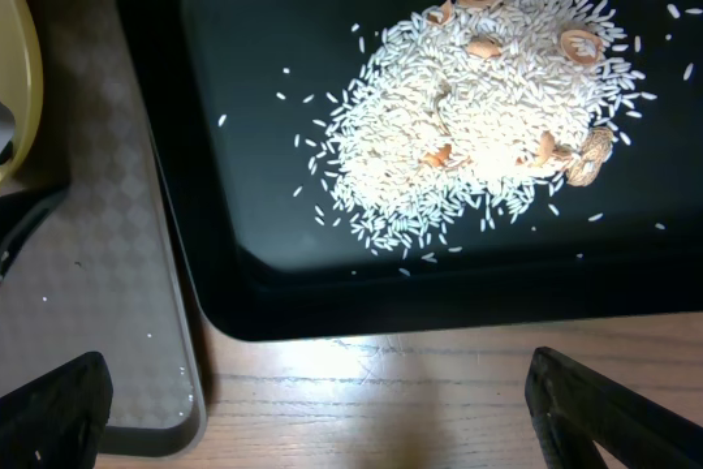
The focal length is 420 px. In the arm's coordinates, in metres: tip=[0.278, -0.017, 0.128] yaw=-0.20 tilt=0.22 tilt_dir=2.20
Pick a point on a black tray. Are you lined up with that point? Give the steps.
Black tray: pixel (280, 291)
Where the gripper would land: (352, 226)
Gap right in the image ≈ -0.041 m
Gap up in the image ≈ -0.041 m
Image right, in the arm's axes = (cos(yaw), sin(yaw)) = (cos(-0.20), sin(-0.20)) = (0.980, -0.199)
Image up, in the arm's axes = (-sin(yaw), cos(yaw)) = (0.199, 0.980)
Move = gap right × image right + gap up × image up = -0.041 × (0.980, -0.199) + (-0.041) × (0.199, 0.980) = (-0.048, -0.032) m
New position = tip + move = (0.278, -0.017) + (-0.048, -0.032) = (0.230, -0.049) m
Length of the move = √((-0.048)² + (-0.032)²) = 0.058 m
Lined up (within 0.02 m)? 0.058 ≥ 0.02, so no
